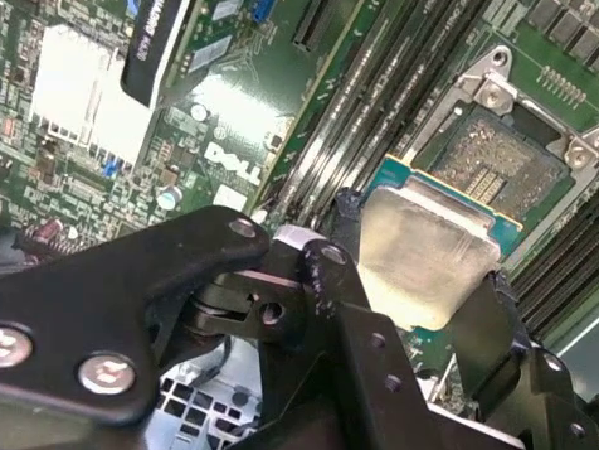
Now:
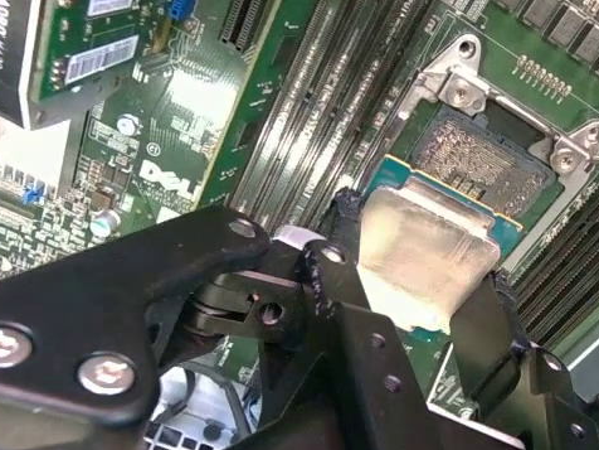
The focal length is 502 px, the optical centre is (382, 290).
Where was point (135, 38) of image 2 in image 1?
[229, 38]
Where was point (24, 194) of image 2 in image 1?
[100, 169]
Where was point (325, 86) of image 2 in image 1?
[376, 85]
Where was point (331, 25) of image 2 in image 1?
[387, 33]
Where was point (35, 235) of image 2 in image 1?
[103, 206]
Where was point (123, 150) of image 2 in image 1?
[193, 133]
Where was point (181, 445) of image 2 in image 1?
[213, 408]
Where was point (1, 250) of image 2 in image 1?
[70, 219]
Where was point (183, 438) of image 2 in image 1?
[214, 402]
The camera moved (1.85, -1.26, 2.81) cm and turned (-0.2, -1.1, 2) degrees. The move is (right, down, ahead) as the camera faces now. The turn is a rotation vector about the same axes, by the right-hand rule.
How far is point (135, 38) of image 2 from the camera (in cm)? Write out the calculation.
Same point in image 1: (229, 38)
Lens distortion: small
Without the rotation = (229, 38) rotated by (0.2, 1.1, -2) degrees = (231, 43)
Shift in x = 231 - 135 = 96 px
Pixels from centre = 231 - 382 = -151 px
Depth = (focal length * move right - pixels from centre * move ahead) / shift = (502 * 1.85 - (-151) * 2.81) / 96 = (928.7 - (-424.31)) / 96 = 1353.01 / 96 = 14.1 cm
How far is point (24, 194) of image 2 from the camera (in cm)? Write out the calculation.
Same point in image 1: (100, 169)
Lens distortion: small
Without the rotation = (100, 169) rotated by (0.2, 1.1, -2) degrees = (108, 178)
Shift in x = 108 - 24 = 84 px
Pixels from centre = 108 - 382 = -274 px
Depth = (focal length * move right - pixels from centre * move ahead) / shift = (502 * 1.85 - (-274) * 2.81) / 84 = (928.7 - (-769.94)) / 84 = 1698.64 / 84 = 20.2 cm
